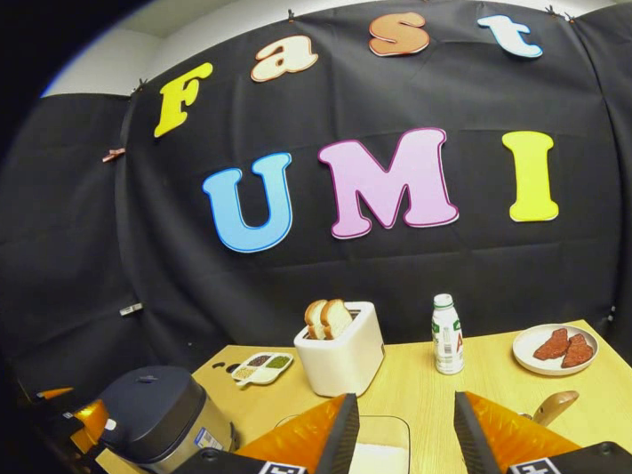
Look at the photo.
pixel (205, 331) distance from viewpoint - 96.3 cm
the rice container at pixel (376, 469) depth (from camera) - 27.9 cm
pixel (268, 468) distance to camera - 6.3 cm
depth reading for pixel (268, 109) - 84.2 cm
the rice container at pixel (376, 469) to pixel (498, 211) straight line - 74.9 cm
